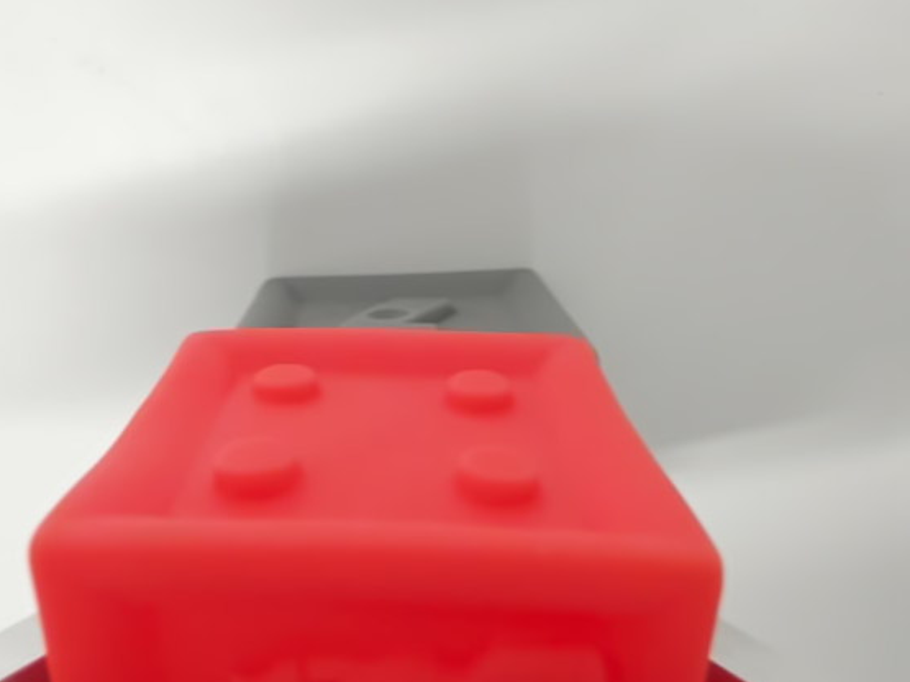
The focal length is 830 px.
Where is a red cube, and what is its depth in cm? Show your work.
Pixel: (343, 528)
Edges: (40, 531), (702, 531)
Size in the image = 702 - 40 = 662 px
Physical size ≈ 5.4 cm
Depth = focal length × physical size / size in the image = 830 × 5.4 / 662 = 6.8 cm
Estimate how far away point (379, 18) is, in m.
0.151
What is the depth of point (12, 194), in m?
0.160
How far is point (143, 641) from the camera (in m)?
0.069
